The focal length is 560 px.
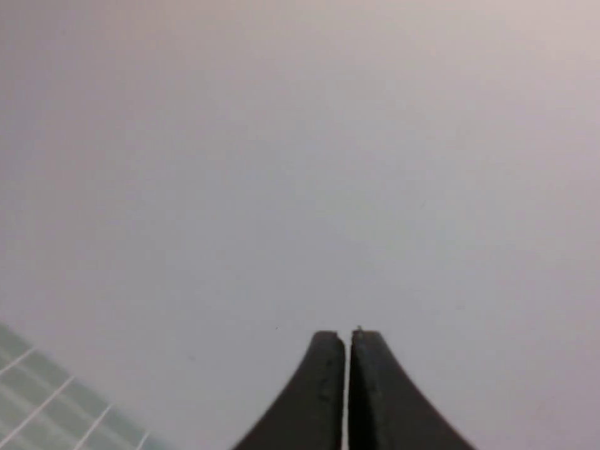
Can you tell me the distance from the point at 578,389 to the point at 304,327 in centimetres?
31.6

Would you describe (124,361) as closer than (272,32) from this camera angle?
No

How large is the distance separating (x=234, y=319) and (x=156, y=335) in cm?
8.0

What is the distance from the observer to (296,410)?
0.083m

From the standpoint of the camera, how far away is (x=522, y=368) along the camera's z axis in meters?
0.605

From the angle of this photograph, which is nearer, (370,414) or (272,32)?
(370,414)

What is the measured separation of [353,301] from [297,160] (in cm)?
15.9

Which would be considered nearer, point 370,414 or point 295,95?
point 370,414

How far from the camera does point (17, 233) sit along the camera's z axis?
57.0cm

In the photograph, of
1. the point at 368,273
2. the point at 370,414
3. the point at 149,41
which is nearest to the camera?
the point at 370,414

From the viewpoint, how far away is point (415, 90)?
1.830 ft

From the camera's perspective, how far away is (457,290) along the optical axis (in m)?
0.590

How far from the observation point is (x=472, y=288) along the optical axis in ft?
1.937

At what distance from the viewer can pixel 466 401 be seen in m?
0.608

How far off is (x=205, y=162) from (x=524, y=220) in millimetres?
334

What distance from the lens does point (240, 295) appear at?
0.586 meters

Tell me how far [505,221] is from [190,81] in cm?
34.8

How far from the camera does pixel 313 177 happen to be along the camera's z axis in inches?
22.42

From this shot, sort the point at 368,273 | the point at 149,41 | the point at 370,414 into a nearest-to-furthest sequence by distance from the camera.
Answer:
the point at 370,414
the point at 149,41
the point at 368,273

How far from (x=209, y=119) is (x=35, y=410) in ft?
1.061

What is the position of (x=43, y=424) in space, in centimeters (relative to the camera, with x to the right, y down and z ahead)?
(-23.9, 18.7, 54.7)

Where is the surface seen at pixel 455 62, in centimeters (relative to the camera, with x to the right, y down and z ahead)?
(15.4, -16.2, 55.4)

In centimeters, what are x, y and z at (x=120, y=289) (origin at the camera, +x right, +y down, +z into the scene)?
(-17.9, 6.4, 58.1)
